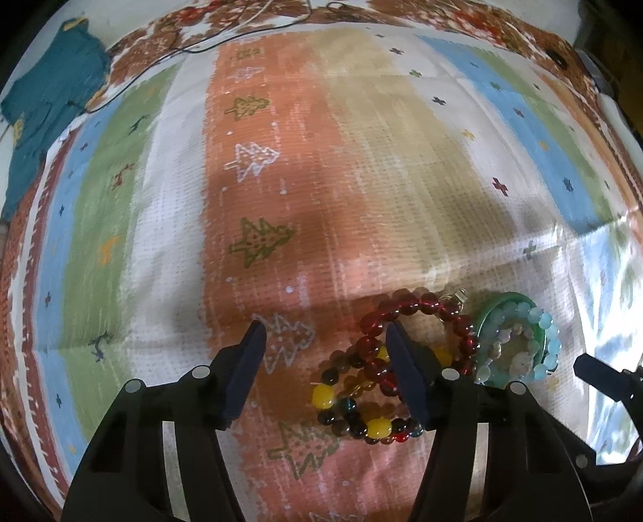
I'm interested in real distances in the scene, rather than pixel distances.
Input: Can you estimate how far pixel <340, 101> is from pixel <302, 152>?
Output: 7.3 cm
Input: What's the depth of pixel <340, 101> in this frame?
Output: 18.8 cm
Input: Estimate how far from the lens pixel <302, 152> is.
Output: 17.1 cm
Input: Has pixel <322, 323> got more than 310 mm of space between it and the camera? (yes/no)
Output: no
